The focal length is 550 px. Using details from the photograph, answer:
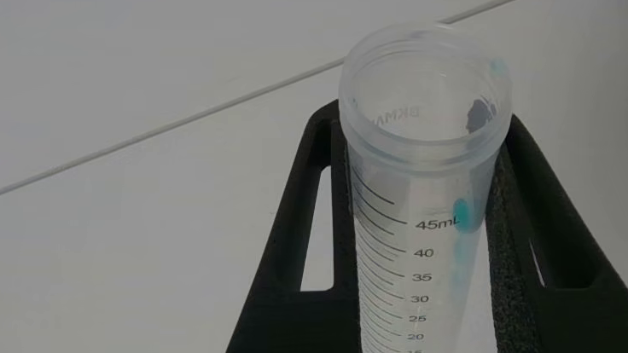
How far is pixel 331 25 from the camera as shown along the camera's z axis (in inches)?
16.89

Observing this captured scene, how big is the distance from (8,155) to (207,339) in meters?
0.241

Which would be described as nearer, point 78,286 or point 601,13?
point 601,13

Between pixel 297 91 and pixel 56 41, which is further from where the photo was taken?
pixel 56 41

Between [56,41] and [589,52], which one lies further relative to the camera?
[56,41]

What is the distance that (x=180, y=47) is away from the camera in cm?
46.3

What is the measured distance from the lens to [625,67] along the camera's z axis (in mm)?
346

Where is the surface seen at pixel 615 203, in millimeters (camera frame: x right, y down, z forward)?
(184, 17, 318)

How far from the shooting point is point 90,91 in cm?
47.3

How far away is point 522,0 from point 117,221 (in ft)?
1.121

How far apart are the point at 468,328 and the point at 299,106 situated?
0.197m

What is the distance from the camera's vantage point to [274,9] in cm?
45.0

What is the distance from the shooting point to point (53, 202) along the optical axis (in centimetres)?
44.7

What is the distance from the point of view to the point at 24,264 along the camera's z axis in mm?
434

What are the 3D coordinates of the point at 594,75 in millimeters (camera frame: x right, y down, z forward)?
(190, -68, 351)

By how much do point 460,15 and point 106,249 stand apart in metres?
0.312

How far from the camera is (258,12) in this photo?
1.485ft
